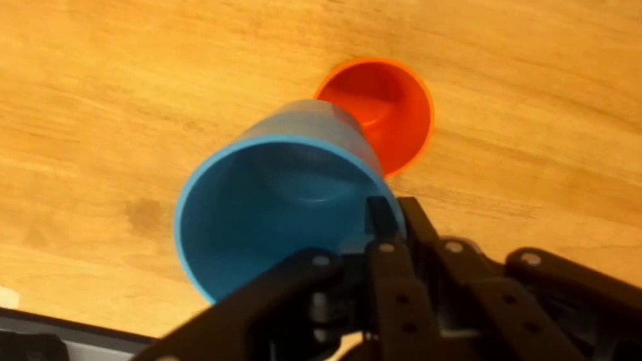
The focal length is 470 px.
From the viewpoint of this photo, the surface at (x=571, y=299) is 11.0 centimeters away.
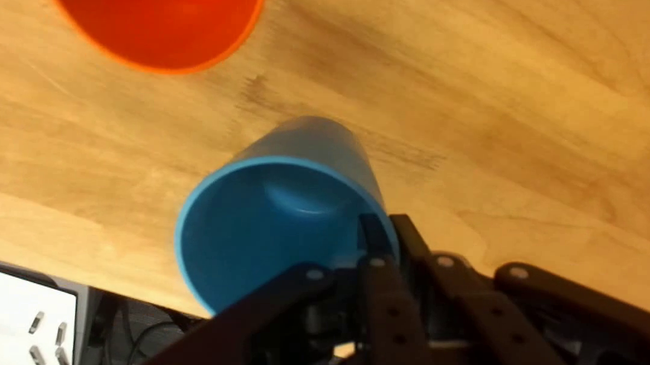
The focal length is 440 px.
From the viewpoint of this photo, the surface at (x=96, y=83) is 26.2 centimeters away.
